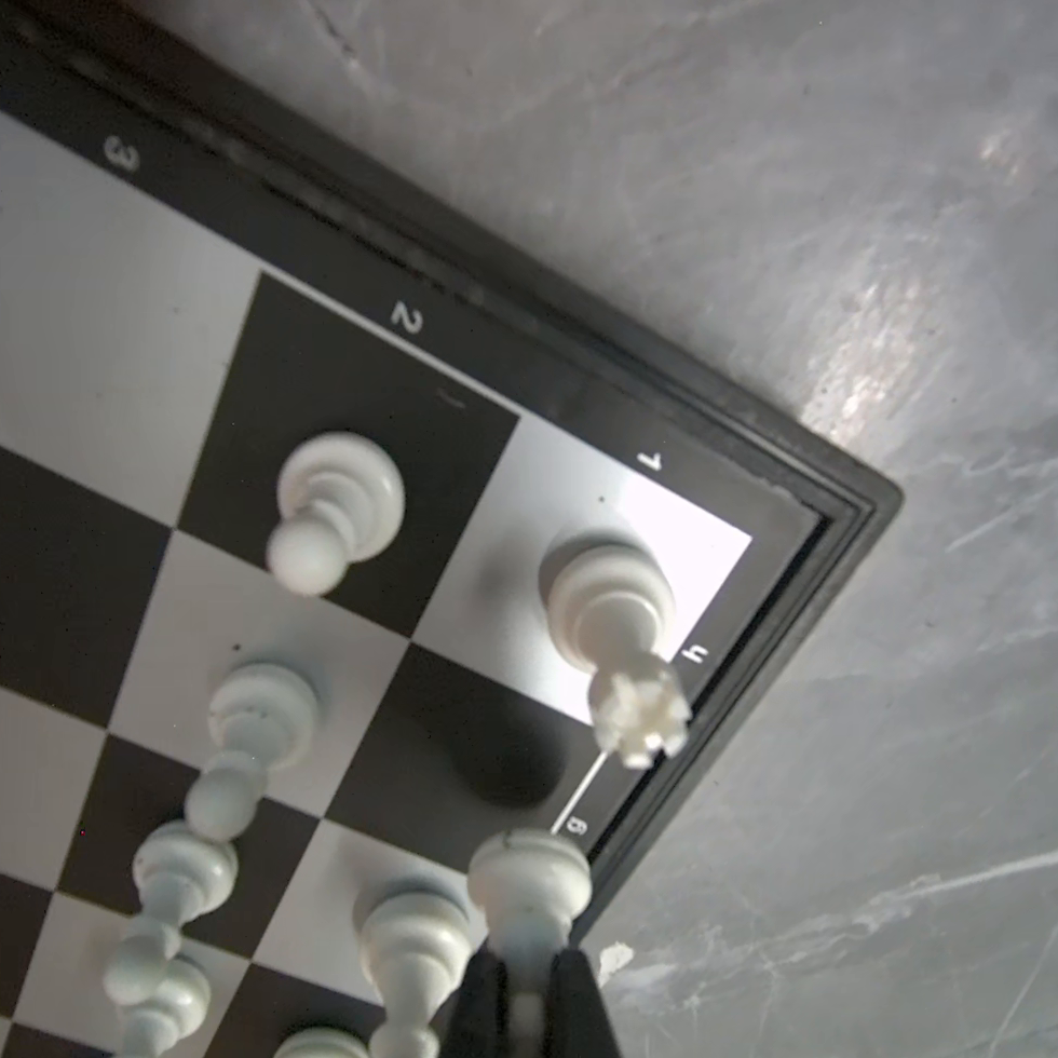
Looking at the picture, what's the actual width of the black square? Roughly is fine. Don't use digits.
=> three centimetres
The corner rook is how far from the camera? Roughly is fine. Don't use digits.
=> nine centimetres
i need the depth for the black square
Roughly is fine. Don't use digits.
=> eleven centimetres
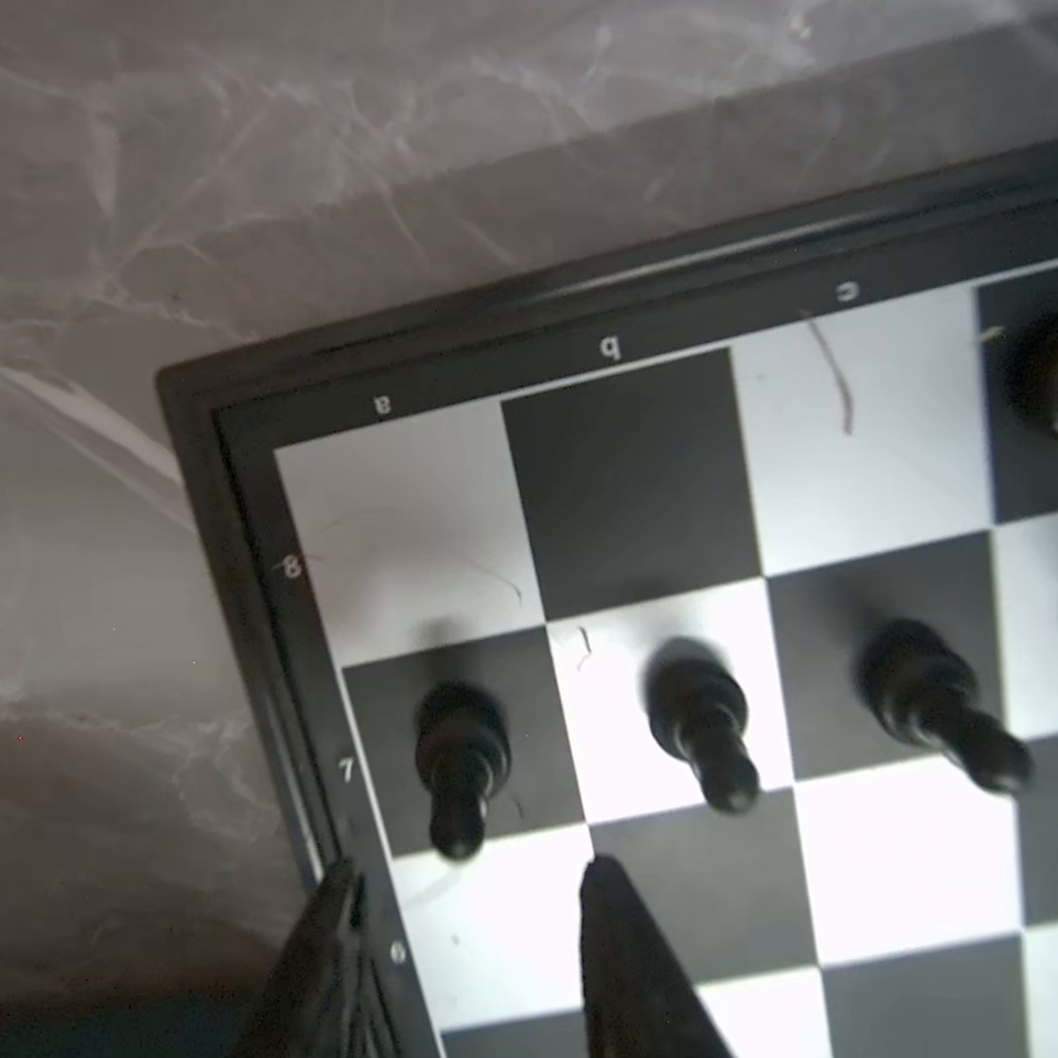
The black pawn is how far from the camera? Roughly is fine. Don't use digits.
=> twelve centimetres
